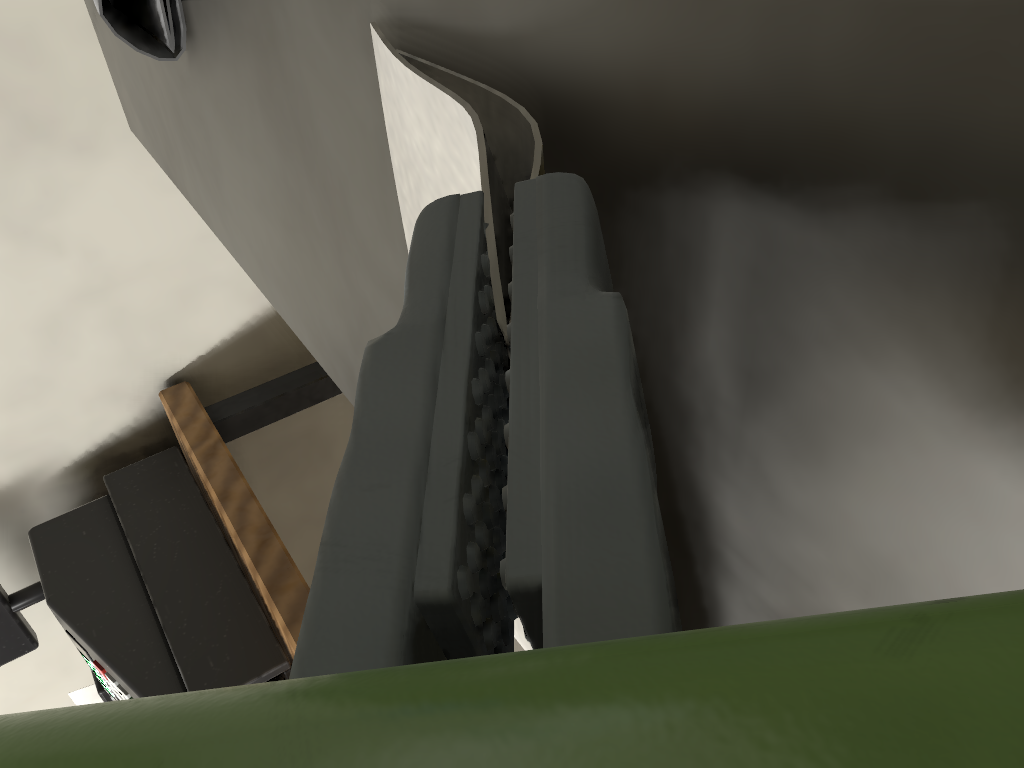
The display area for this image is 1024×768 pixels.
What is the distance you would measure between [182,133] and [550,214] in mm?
404

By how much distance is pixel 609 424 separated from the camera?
3.11 inches

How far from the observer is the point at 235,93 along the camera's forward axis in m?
0.328

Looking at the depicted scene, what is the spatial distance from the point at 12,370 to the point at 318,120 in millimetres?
882

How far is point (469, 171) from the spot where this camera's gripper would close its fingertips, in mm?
29

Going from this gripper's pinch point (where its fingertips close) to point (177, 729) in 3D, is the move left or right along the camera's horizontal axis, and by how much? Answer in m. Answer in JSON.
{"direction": "left", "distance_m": 0.022}

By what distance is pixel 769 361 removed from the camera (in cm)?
12.7

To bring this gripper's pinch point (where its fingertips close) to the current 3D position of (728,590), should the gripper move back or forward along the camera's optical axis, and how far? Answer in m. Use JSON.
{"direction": "forward", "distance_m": 0.021}

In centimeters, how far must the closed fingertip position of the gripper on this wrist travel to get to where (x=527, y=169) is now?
1.7

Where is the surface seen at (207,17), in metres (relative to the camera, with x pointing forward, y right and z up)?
(0.318, -0.116, 0.139)

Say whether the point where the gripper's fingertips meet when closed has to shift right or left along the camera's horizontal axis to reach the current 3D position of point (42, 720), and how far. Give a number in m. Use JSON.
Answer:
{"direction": "left", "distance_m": 0.032}

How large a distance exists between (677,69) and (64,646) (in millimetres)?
1358

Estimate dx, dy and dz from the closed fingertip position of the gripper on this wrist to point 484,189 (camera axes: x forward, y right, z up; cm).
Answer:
(-2.0, -0.5, -0.5)

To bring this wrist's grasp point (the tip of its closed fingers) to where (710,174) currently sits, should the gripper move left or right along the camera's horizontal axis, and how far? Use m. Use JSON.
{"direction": "right", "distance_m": 0.028}

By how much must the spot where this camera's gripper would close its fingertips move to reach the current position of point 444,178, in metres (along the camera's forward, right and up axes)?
(0.041, -0.016, 0.012)

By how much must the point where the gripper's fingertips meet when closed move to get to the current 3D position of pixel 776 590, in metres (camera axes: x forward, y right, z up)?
(0.007, 0.046, -0.070)

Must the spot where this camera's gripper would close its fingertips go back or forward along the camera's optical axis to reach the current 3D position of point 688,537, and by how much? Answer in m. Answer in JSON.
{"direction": "forward", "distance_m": 0.026}

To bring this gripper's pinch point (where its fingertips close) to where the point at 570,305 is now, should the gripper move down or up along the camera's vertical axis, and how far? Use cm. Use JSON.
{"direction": "down", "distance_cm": 2.4}

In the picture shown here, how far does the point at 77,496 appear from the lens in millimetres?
1102

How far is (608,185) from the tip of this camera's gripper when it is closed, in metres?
0.016
